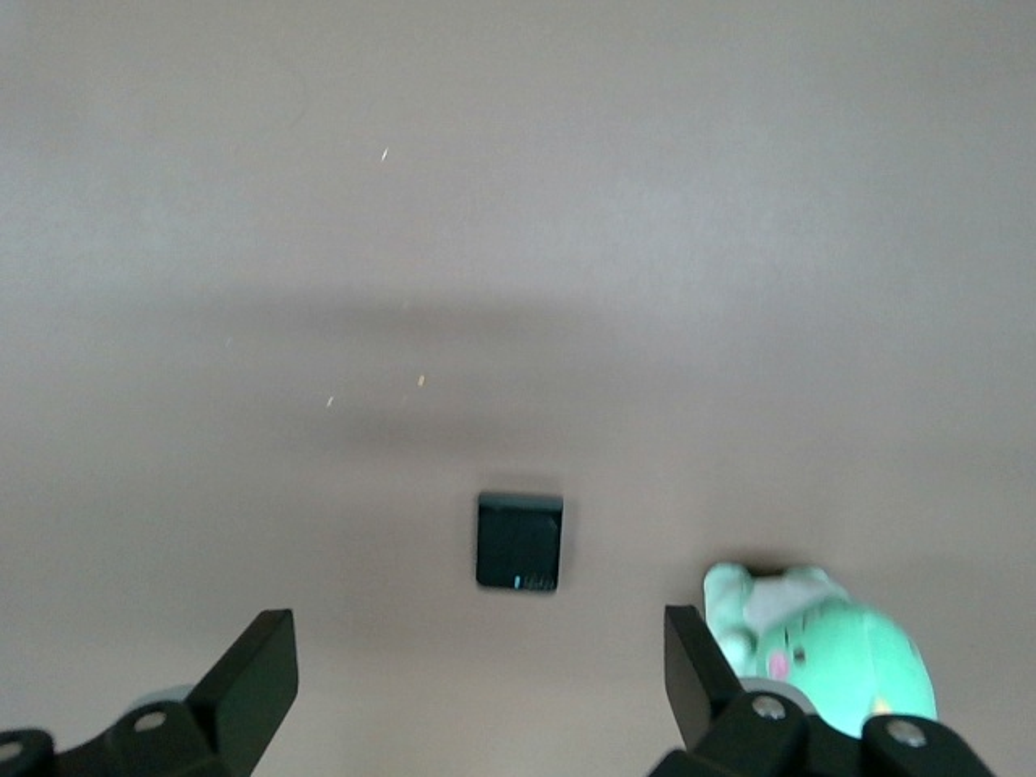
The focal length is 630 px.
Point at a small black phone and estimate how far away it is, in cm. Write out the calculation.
Position in the image: (518, 543)
Edge pixels: (515, 589), (521, 494)
Size in the image = sqrt((521 - 515)^2 + (589 - 494)^2) = 95 px
Actual size: about 8.5 cm
Distance from the camera = focal length * actual size / size in the image = 630 * 8.5 / 95 = 56.4 cm
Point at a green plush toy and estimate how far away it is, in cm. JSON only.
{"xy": [818, 640], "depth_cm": 37.7}
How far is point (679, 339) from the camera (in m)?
0.498
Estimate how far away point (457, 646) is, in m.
0.561
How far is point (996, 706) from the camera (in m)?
0.535
